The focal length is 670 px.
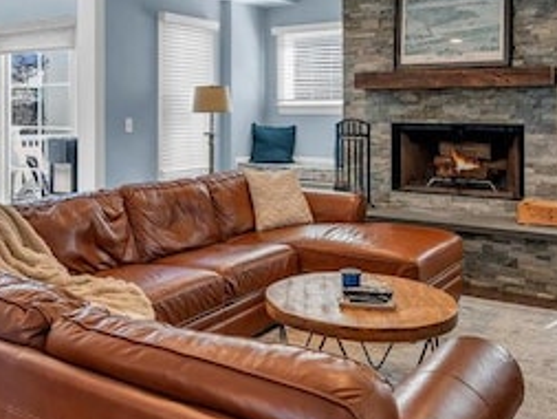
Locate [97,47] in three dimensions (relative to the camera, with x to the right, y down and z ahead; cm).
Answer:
(-147, -131, 523)

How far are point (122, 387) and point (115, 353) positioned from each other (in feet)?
0.26

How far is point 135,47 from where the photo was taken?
18.4 feet

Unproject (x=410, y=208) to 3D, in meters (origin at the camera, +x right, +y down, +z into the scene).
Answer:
(1.08, -0.04, 5.78)

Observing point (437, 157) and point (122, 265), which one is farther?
point (437, 157)

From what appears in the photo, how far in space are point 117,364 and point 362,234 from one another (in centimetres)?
301

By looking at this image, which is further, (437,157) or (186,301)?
(437,157)

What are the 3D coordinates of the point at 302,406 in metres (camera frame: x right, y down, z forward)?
(0.04, 0.32, 1.21)

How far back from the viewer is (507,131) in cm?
544

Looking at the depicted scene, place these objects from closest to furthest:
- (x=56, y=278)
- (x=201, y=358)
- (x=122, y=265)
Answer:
(x=201, y=358)
(x=56, y=278)
(x=122, y=265)

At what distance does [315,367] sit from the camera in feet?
4.18

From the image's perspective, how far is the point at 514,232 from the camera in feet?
16.6

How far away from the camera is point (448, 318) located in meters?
2.81

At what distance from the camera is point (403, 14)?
562cm

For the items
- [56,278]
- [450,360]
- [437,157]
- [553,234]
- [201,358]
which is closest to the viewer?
[201,358]

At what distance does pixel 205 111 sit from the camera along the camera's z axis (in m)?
5.87

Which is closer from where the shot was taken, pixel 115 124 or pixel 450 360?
pixel 450 360

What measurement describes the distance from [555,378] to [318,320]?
1.44 m

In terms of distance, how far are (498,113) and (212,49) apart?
9.25 feet

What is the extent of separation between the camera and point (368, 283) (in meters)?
3.19

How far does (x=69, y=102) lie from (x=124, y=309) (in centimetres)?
396

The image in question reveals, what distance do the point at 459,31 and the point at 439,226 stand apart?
1.55 metres

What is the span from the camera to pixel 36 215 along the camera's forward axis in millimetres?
3289
